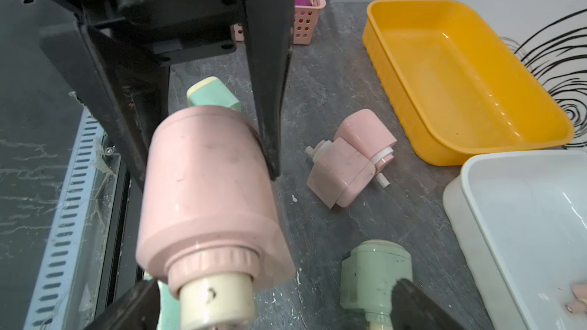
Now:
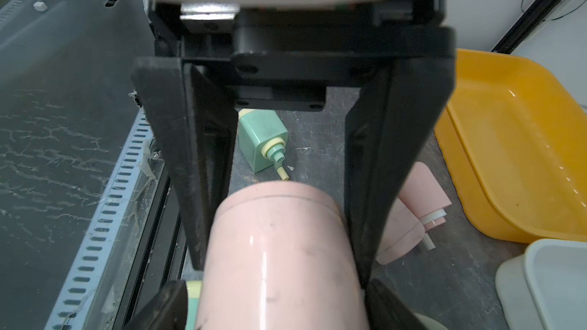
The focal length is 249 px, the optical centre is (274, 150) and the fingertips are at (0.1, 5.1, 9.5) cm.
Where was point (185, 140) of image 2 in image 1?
[102, 91]
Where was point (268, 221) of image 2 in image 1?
[180, 135]
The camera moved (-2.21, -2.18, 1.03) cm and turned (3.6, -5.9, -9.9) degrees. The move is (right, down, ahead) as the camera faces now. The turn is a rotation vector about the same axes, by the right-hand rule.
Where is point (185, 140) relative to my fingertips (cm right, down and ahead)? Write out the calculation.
In image 1: (102, 91)
Lens distortion: small
Corrected for the turn = (102, 91) rotated by (-3.6, 5.9, 9.9) degrees = (150, 86)
Parallax in y = 86 - 140 = -54 px
Pixels from centre = 86 - 150 = -64 px
Depth = (focal length · move down - pixels from centre · move ahead) / parallax = (249 · (-2.18) - (-64) · 1.03) / (-54) = (-542.82 - (-65.92)) / (-54) = -476.9 / (-54) = 8.8 cm
Right of the camera = (x - centre x) · depth / focal length = (185 - 274) · 8.8 / 249 = -3.1 cm
Down from the camera = (y - centre y) · depth / focal length = (140 - 150) · 8.8 / 249 = -0.4 cm
Offset = (right, down, depth) - fingertips = (-3.1, -0.4, 8.8) - (0.1, 5.1, 9.5) = (-3.2, -5.5, -0.7) cm
Between the fingers? no
